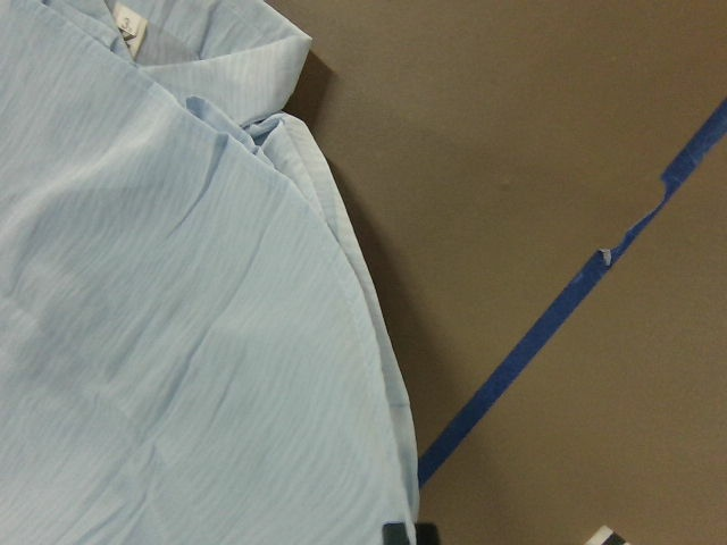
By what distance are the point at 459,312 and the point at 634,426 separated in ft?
0.316

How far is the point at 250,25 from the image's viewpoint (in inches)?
11.02

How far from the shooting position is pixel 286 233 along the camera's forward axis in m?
0.252

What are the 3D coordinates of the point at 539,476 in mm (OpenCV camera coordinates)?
(85, 100, 255)

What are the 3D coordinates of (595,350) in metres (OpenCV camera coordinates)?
(0.110, 0.038, 0.250)

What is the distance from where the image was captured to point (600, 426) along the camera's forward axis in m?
0.250

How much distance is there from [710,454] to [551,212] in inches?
5.19

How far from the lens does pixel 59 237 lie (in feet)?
0.994

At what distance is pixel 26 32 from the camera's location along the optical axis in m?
0.310

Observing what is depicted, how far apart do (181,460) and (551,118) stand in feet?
0.825

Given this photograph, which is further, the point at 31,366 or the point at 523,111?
the point at 31,366

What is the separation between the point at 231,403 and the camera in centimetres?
25.8

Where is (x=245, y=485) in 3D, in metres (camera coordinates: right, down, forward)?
(-0.057, 0.103, 0.252)

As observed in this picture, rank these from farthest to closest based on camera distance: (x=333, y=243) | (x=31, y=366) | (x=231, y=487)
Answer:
(x=31, y=366) → (x=231, y=487) → (x=333, y=243)

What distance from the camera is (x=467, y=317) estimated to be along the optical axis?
10.33 inches

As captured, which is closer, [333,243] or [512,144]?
[333,243]

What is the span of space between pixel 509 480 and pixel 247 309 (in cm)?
15.4

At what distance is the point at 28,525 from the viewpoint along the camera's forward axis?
0.977ft

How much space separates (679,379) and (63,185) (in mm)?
341

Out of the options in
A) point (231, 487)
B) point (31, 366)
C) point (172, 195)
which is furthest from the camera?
point (31, 366)

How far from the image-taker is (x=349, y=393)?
0.210m

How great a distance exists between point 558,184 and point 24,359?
312 millimetres

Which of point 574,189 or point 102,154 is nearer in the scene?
point 574,189
